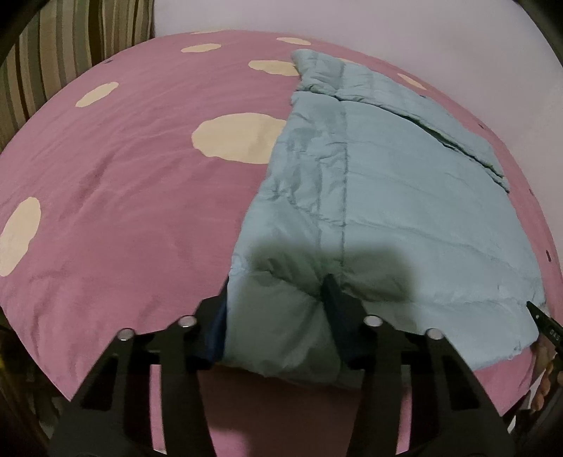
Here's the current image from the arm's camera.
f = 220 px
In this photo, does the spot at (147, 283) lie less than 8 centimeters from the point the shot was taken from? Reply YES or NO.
NO
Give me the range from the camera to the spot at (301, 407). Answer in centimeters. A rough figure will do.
It's about 9 centimeters away.
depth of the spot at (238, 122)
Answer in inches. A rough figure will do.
I'd estimate 8 inches.
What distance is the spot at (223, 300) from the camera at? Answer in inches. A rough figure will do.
I'd estimate 4 inches.
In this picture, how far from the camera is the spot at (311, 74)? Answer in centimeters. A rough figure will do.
Approximately 26 centimeters.
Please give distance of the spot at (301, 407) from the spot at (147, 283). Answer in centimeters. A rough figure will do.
Around 12 centimeters.
